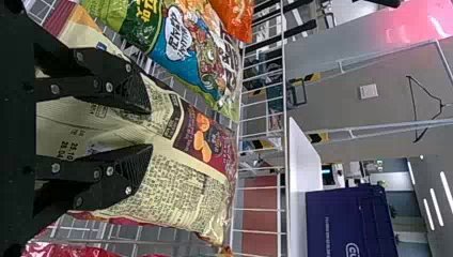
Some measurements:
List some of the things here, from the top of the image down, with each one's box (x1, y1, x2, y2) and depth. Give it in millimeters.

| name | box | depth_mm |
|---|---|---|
| orange snack bag | [209, 0, 254, 43] | 377 |
| white table | [287, 118, 323, 257] | 1217 |
| dark blue box | [306, 185, 397, 257] | 930 |

